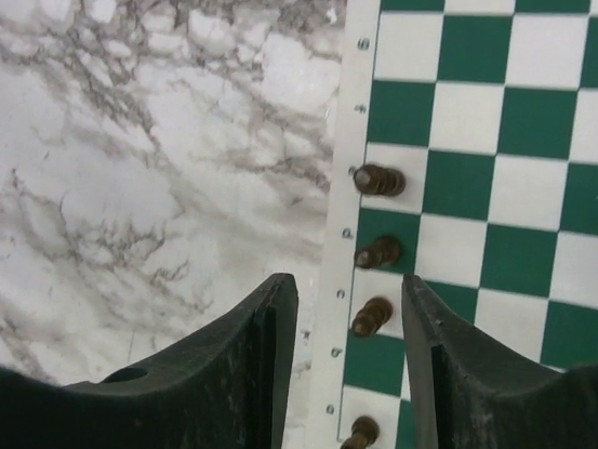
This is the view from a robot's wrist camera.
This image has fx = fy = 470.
From the viewpoint, point (423, 94) is farther than point (276, 316) by approximately 14 centimeters.
The z-distance from the camera to point (417, 128) is 26 centimeters.
Of point (260, 437) and point (153, 319), the one nearer the lens is point (260, 437).
